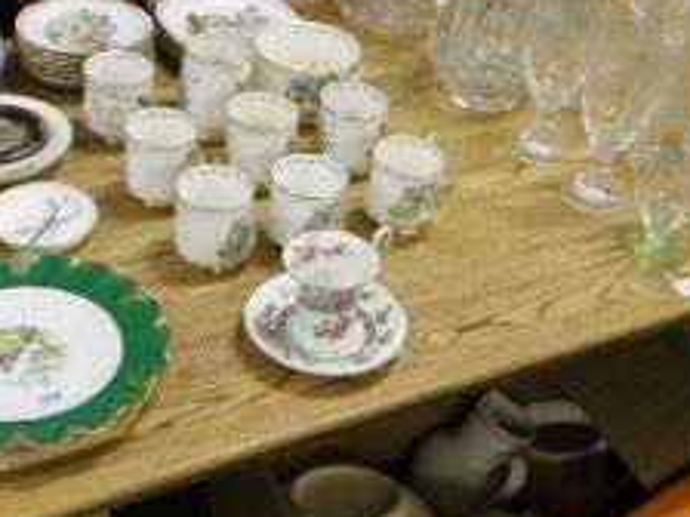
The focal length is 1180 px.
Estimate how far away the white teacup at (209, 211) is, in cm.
110.4
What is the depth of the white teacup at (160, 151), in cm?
115.8
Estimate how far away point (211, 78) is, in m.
1.232
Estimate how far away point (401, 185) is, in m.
1.176
